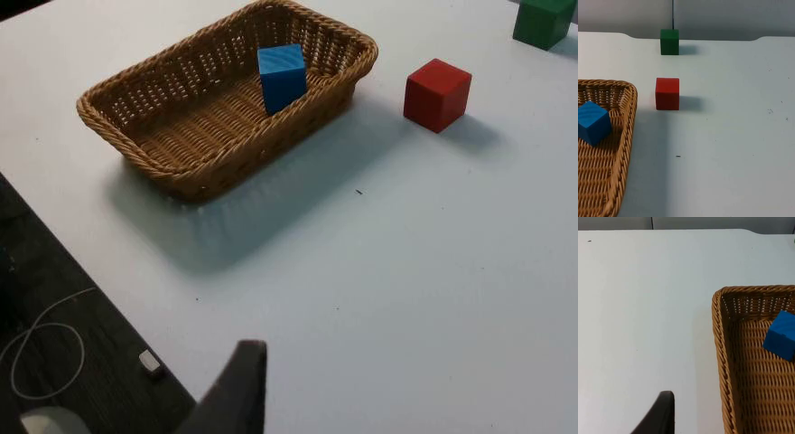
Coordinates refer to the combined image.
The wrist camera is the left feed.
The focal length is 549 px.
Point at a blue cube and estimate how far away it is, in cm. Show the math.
Location: (282, 78)
Edges: (261, 82), (306, 76)
Apparent span = sqrt((306 - 261)^2 + (82 - 76)^2) = 45 px
Physical span: about 4.9 cm
Distance from the camera = focal length * physical span / apparent span = 549 * 4.9 / 45 = 59.8 cm
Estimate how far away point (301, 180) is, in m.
0.57
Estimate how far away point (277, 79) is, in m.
0.60
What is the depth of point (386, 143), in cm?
60.0
